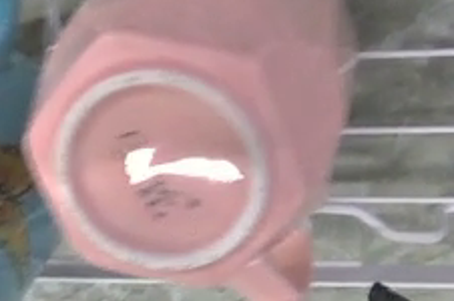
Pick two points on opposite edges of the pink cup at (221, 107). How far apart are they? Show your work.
True span ≈ 7.1 cm
Opposite edges: (44, 65), (340, 136)
Apparent span = √((340 - 44)² + (136 - 65)²) = 304 px
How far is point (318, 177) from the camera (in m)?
0.18
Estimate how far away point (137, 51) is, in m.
0.16
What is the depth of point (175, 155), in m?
0.17
